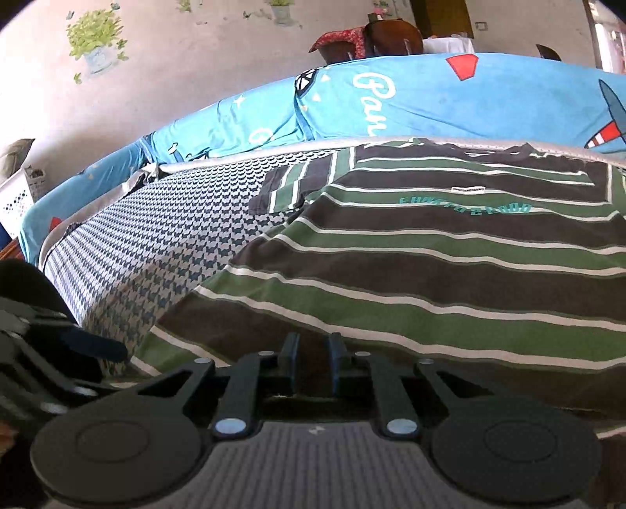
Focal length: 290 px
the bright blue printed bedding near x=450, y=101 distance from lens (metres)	0.398
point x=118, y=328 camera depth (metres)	0.243
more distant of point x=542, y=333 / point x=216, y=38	point x=216, y=38
